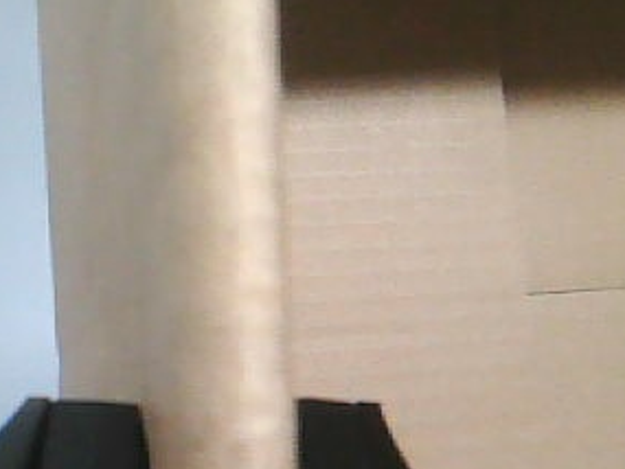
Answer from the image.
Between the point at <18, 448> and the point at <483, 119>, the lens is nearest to the point at <18, 448>.
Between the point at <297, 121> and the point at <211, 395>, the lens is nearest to the point at <211, 395>.
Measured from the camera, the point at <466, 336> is 0.332 meters away.
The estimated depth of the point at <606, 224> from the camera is 0.359 meters.
